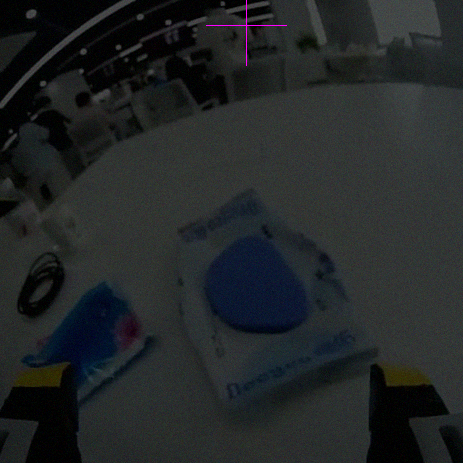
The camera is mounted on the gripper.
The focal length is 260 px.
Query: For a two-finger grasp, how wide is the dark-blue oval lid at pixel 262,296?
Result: 0.071 meters.
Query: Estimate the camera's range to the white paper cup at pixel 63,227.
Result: 0.362 meters.
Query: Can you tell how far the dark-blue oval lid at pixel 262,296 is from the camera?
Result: 0.194 meters.
